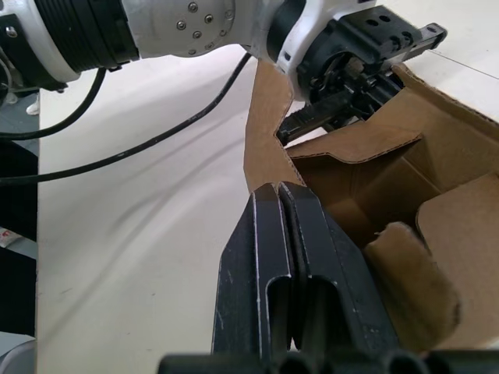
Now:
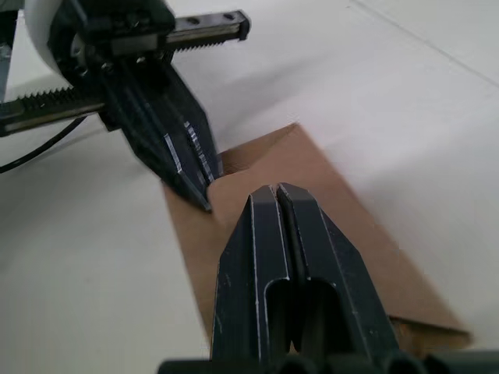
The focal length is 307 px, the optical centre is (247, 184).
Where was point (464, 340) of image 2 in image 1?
on the gripper
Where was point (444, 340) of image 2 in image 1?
on the gripper
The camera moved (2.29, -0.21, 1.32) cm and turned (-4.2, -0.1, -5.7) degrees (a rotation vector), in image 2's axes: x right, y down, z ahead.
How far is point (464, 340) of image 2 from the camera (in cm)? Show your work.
Match in image 1: it moves with the camera, so can't triangulate
Depth by eye ≈ 8.1 cm
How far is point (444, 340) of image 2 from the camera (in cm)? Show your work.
Match in image 1: it moves with the camera, so can't triangulate
Depth by eye ≈ 7.7 cm
